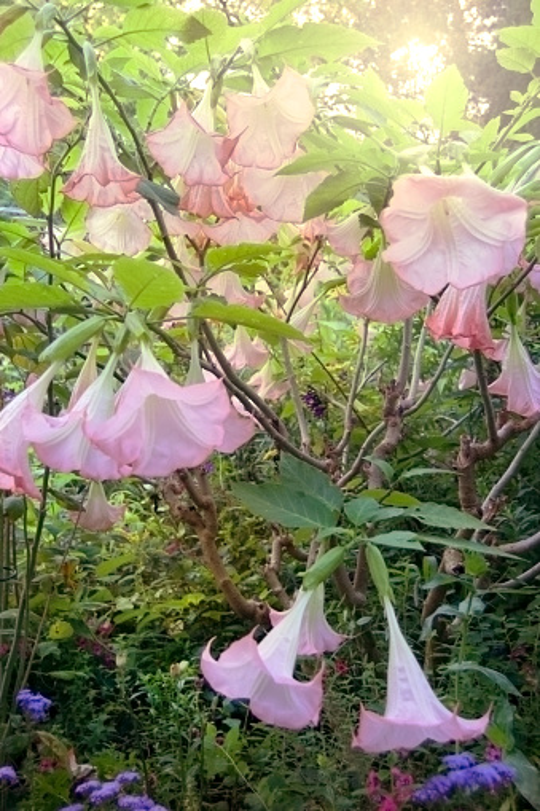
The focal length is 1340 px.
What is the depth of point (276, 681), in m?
1.575
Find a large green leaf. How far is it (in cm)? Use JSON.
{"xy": [246, 319], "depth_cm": 162.7}
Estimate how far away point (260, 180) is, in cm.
192.8
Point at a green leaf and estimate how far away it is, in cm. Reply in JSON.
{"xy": [313, 42], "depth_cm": 185.6}
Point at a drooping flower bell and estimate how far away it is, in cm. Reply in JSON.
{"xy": [101, 158], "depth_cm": 180.4}
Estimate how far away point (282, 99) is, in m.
1.784
